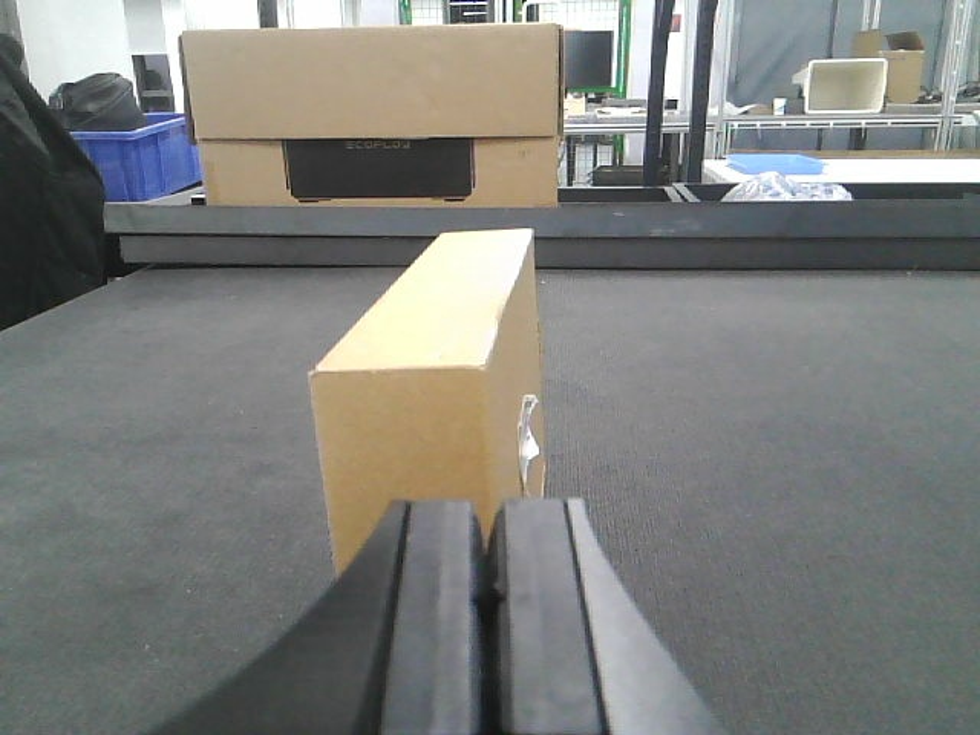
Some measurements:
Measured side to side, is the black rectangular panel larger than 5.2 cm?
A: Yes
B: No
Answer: A: Yes
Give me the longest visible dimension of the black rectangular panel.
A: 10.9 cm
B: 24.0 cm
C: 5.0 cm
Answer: B: 24.0 cm
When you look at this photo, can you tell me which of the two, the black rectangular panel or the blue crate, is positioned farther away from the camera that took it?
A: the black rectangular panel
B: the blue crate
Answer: B: the blue crate
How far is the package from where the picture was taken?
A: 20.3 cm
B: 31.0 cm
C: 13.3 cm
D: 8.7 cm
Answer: A: 20.3 cm
